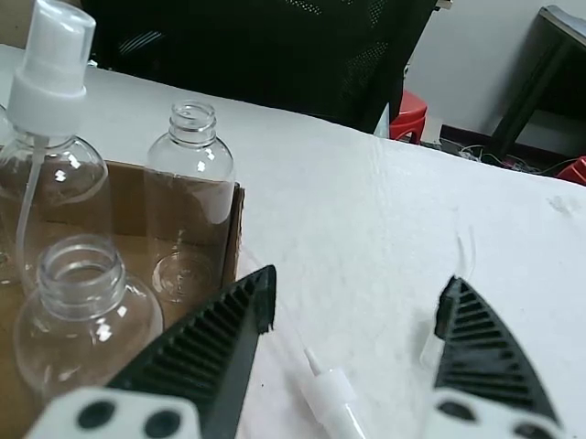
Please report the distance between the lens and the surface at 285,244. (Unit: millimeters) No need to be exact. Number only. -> 285
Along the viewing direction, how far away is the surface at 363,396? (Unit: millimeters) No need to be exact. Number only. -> 214
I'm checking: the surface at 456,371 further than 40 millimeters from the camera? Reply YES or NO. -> YES
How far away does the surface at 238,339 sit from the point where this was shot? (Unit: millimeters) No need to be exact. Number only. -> 93
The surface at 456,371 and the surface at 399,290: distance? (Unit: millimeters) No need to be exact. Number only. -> 193
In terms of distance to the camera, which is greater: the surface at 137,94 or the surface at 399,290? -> surface at 137,94
